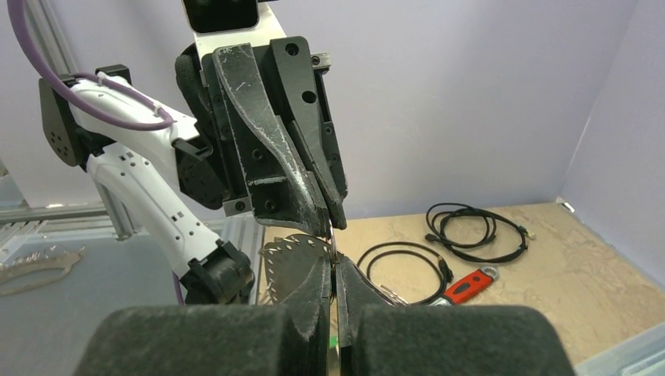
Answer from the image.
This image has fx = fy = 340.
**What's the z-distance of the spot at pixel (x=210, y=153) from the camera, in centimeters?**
Depth: 30.9cm.

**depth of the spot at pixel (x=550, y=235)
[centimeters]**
Roughly 72.8cm from the viewpoint.

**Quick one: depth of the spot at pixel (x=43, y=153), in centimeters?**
77.9cm, roughly.

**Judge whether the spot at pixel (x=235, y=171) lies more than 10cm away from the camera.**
Yes

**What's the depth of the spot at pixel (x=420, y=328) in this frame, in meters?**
The camera is 0.033m from the spot at pixel (x=420, y=328).

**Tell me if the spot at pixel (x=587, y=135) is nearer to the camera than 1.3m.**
Yes

